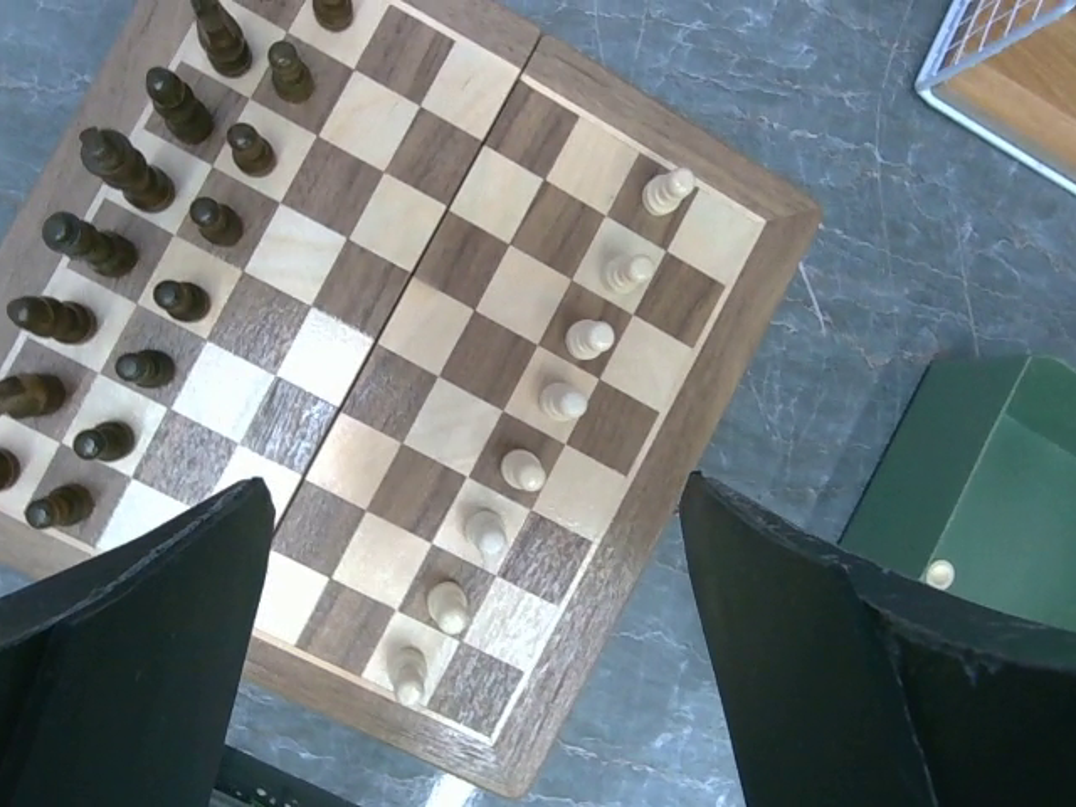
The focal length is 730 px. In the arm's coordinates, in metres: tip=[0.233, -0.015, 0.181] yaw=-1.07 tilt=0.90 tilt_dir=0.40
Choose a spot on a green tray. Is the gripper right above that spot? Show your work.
Green tray: pixel (1026, 491)
Spot straight below the gripper: (434, 457)
Offset right in the image ≈ 0.294 m
Offset up in the image ≈ -0.022 m
Image right, in the arm's axes = (cos(yaw), sin(yaw)) = (cos(-1.07), sin(-1.07)) = (0.480, -0.877)
Image up, in the arm's axes = (-sin(yaw), cos(yaw)) = (0.877, 0.480)
Move = offset right * image right + offset up * image up = 0.294 * (0.480, -0.877) + (-0.022) * (0.877, 0.480) = (0.122, -0.268) m
Target = tip + move = (0.233, -0.015) + (0.122, -0.268) = (0.355, -0.283) m
Distance to move = sqrt(0.122^2 + (-0.268)^2) = 0.294 m
Lined up (within 0.02 m)? 0.294 >= 0.02, so no
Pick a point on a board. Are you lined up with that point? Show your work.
Board: pixel (441, 214)
Spot straight below the gripper: (434, 457)
Offset right in the image ≈ 0.003 m
Offset up in the image ≈ 0.099 m
Image right, in the arm's axes = (cos(yaw), sin(yaw)) = (cos(-1.07), sin(-1.07)) = (0.480, -0.877)
Image up, in the arm's axes = (-sin(yaw), cos(yaw)) = (0.877, 0.480)
Move = offset right * image right + offset up * image up = 0.003 * (0.480, -0.877) + 0.099 * (0.877, 0.480) = (0.088, 0.045) m
Target = tip + move = (0.233, -0.015) + (0.088, 0.045) = (0.321, 0.030) m
Distance to move = sqrt(0.088^2 + 0.045^2) = 0.099 m
Lined up (within 0.02 m)? 0.099 >= 0.02, so no
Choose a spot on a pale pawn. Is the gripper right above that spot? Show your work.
Pale pawn: pixel (669, 185)
Spot straight below the gripper: (434, 457)
Offset right in the image ≈ 0.091 m
Offset up in the image ≈ 0.106 m
Image right, in the arm's axes = (cos(yaw), sin(yaw)) = (cos(-1.07), sin(-1.07)) = (0.480, -0.877)
Image up, in the arm's axes = (-sin(yaw), cos(yaw)) = (0.877, 0.480)
Move = offset right * image right + offset up * image up = 0.091 * (0.480, -0.877) + 0.106 * (0.877, 0.480) = (0.137, -0.029) m
Target = tip + move = (0.233, -0.015) + (0.137, -0.029) = (0.370, -0.044) m
Distance to move = sqrt(0.137^2 + (-0.029)^2) = 0.140 m
Lined up (within 0.02 m)? 0.140 >= 0.02, so no
